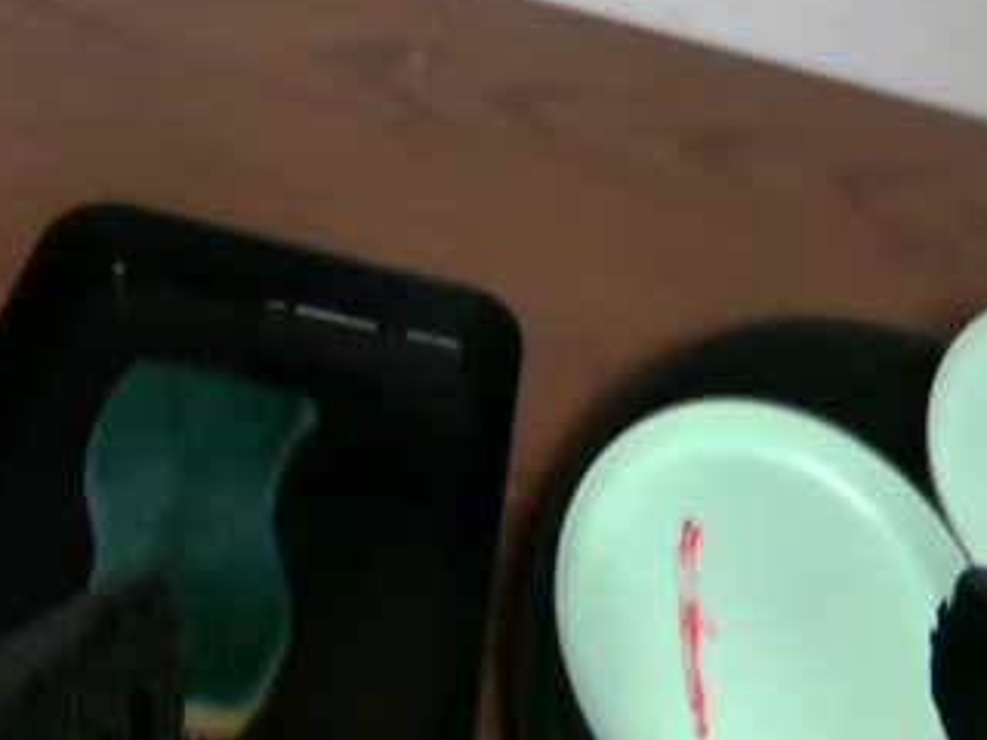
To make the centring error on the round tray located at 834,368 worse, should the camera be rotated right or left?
Left
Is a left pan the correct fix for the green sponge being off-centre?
Yes
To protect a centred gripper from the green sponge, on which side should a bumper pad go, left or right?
Left
